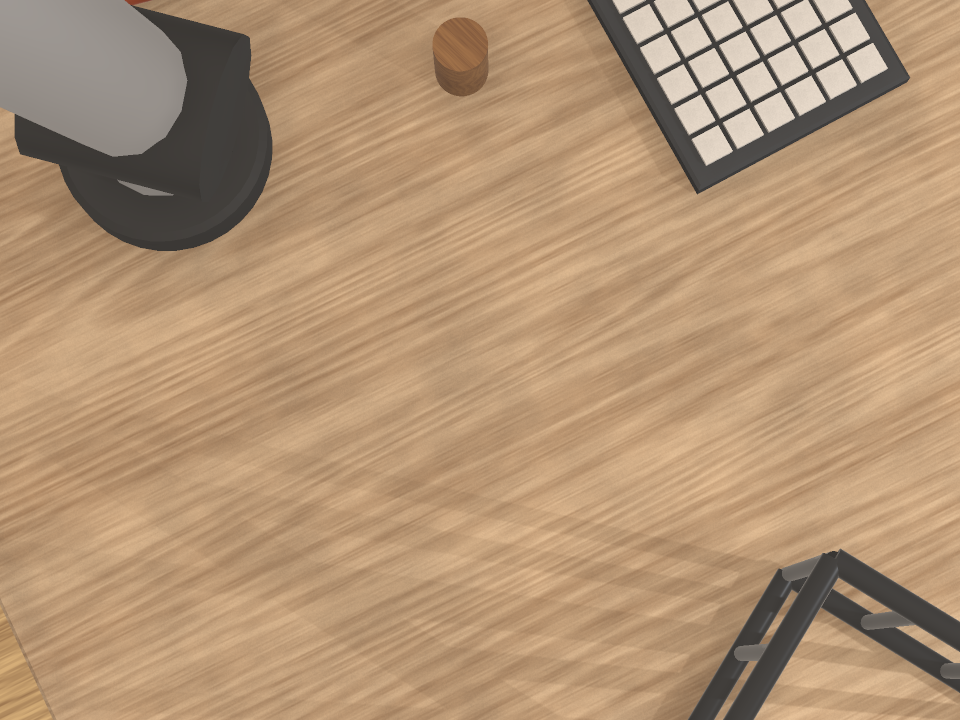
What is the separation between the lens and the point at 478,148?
119.4cm

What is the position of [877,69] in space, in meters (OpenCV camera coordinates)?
(0.213, -0.155, 1.182)

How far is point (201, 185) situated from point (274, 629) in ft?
0.813

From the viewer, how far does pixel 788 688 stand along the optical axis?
115.4 centimetres

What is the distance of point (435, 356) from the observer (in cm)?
117.9

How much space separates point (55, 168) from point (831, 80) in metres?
0.420

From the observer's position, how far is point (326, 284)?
3.887 feet

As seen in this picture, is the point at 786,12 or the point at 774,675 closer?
the point at 774,675

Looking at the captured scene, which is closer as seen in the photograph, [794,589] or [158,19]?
[158,19]

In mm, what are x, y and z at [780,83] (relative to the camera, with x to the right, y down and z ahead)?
(161, -148, 1183)

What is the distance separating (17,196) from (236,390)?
160 millimetres

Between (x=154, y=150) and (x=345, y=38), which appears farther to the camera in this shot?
(x=345, y=38)

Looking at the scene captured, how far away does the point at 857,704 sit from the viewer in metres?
1.152

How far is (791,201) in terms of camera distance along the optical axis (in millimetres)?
1189

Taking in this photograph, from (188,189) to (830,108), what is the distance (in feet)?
1.158

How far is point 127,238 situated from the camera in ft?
3.824

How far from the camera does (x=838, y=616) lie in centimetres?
114.8
